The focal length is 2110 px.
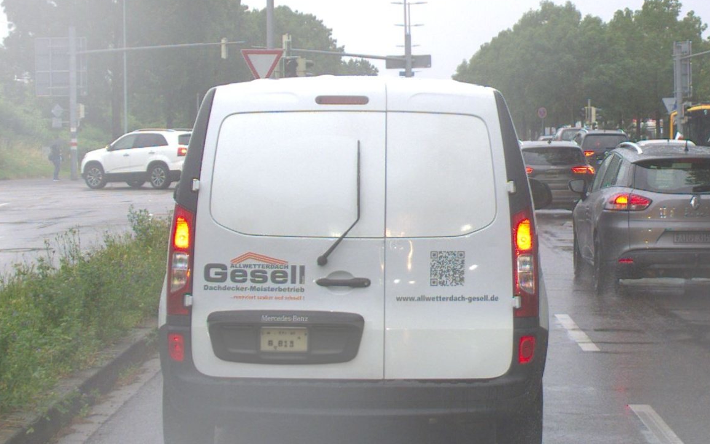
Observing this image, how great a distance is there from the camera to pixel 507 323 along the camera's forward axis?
8.90 metres

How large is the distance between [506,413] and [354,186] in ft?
3.76

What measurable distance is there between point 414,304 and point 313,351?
1.53ft

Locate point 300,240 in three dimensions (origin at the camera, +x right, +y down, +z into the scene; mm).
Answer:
(-229, 79, 8872)

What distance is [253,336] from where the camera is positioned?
29.4 ft

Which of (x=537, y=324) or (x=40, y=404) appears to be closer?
(x=537, y=324)

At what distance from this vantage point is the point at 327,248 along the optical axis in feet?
29.1

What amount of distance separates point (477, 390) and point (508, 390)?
0.13 metres

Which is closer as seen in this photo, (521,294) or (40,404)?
(521,294)

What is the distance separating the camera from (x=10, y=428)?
9750mm

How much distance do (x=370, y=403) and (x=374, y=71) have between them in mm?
1384

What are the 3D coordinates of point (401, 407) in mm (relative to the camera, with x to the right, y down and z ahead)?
(194, 766, 8803)

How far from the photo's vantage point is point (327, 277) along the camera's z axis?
29.2 ft

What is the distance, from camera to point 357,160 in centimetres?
889

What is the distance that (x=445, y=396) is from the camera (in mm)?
8866

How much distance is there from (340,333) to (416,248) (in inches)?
18.7

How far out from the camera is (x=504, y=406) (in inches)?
349

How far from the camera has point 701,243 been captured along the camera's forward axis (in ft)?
62.8

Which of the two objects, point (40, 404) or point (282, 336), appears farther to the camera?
point (40, 404)

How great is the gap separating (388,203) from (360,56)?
63cm

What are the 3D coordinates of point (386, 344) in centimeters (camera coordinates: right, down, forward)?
(13, 51, 887)
